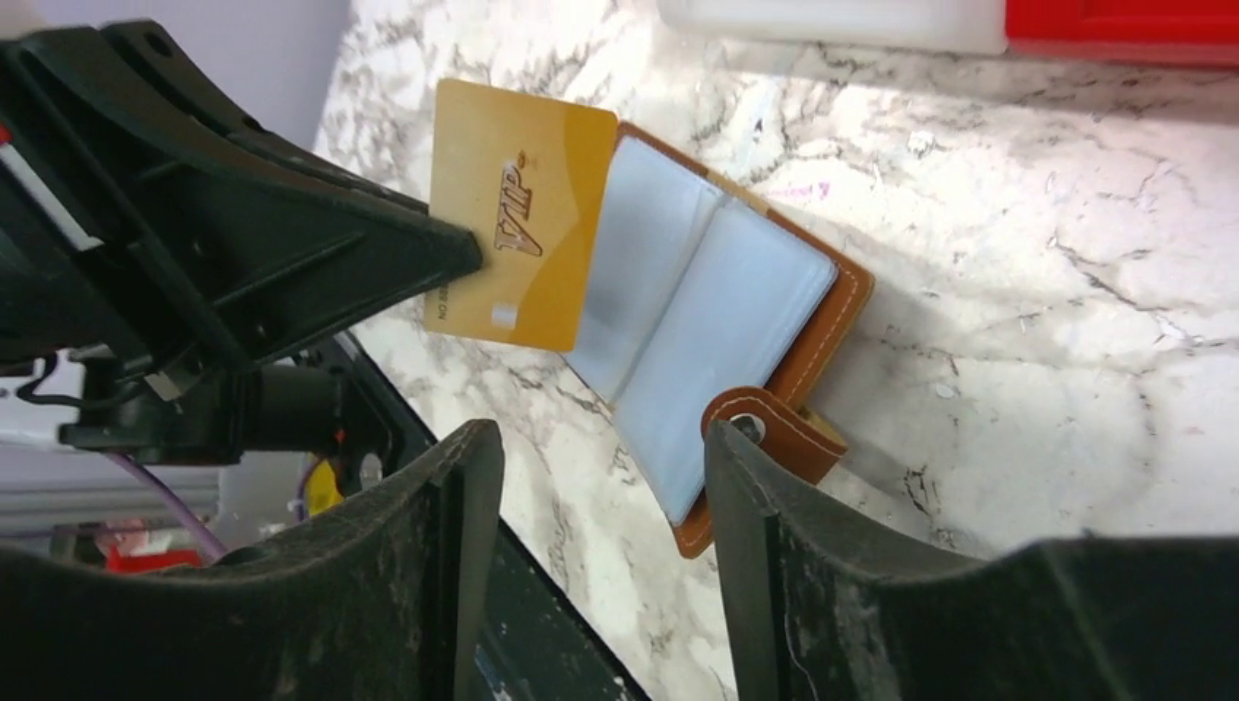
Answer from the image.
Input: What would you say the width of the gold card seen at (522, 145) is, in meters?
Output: 0.053 m
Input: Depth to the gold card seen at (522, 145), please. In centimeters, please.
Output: 19.1 cm
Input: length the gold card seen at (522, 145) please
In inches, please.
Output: 3.2 in
